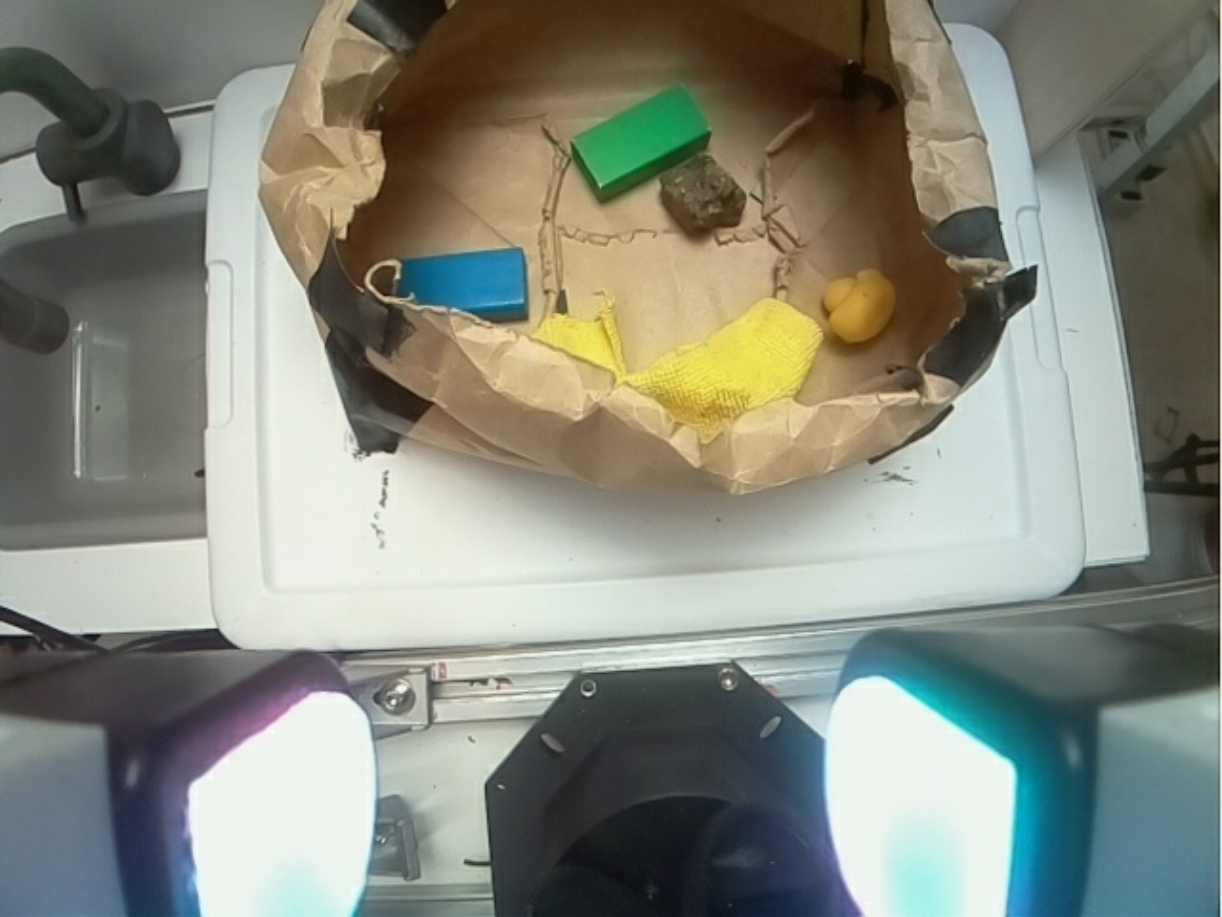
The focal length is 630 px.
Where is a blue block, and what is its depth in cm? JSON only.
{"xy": [463, 285], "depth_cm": 28.5}
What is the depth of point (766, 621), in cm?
28.7
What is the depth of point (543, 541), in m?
0.292
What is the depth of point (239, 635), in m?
0.289
